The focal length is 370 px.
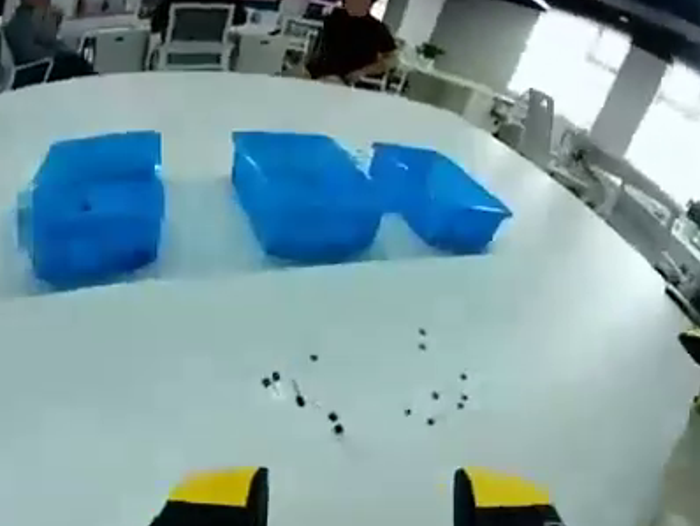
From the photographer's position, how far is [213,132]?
507 mm

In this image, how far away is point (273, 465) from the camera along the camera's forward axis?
173mm

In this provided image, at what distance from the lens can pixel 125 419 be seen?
0.538 feet

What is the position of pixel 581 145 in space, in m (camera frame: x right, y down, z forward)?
(2.985, -1.617, 3.995)

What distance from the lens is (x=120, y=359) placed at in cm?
19.2

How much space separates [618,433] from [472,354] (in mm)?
176

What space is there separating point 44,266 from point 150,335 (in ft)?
0.362

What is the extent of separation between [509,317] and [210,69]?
2.612 m

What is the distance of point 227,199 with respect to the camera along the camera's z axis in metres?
0.364

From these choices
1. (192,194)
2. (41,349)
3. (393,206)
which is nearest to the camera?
(41,349)

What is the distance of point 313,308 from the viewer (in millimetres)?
276

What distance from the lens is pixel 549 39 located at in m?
3.803

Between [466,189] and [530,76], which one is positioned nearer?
[466,189]

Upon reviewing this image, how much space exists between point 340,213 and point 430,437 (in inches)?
7.49

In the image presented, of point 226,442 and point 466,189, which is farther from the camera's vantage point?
point 466,189

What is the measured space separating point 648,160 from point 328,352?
16.610 feet

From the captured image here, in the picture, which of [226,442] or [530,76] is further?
[530,76]

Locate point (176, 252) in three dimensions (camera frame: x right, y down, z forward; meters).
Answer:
(-0.142, -0.011, 0.282)

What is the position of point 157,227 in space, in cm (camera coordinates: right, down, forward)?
(-14.4, -2.9, 25.2)

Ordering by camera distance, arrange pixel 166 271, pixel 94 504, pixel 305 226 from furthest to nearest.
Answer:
1. pixel 305 226
2. pixel 166 271
3. pixel 94 504

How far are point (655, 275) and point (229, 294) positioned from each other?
0.932 m

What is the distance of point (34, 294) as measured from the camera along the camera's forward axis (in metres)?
0.202

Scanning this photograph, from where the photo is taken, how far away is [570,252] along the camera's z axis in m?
0.543
